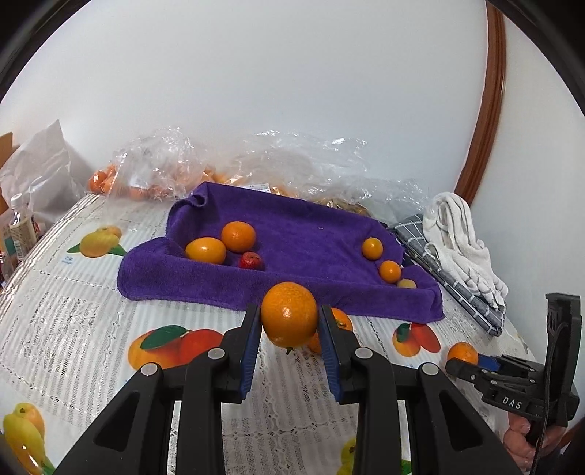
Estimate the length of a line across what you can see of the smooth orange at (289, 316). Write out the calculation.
Actual size ≈ 3.6 cm
Opposite edges: (288, 281), (290, 348)
Size in pixels = √((290 − 288)² + (348 − 281)²) = 67 px
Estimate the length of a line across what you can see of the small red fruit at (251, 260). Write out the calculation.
Actual size ≈ 2.4 cm
Opposite edges: (239, 259), (262, 261)
Size in pixels = √((262 − 239)² + (261 − 259)²) = 23 px
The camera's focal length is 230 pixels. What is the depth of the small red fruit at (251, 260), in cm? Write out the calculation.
Depth = focal length × actual size ÷ size in pixels = 230 × 2.4 ÷ 23 = 24.0 cm
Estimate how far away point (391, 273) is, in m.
0.285
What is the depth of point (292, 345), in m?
0.110
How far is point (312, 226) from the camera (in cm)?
37.7
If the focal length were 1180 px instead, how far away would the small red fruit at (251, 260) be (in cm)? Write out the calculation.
Depth = focal length × actual size ÷ size in pixels = 1180 × 2.4 ÷ 23 = 123.1 cm
